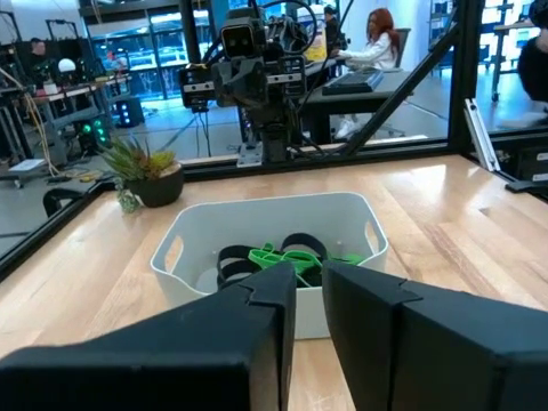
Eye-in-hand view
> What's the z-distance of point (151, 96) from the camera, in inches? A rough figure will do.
~176 inches
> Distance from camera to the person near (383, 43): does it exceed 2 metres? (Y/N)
Y
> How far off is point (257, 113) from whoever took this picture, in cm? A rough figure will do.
~71 centimetres
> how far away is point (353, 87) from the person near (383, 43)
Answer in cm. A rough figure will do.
~257 centimetres
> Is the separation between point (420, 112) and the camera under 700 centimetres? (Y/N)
Y
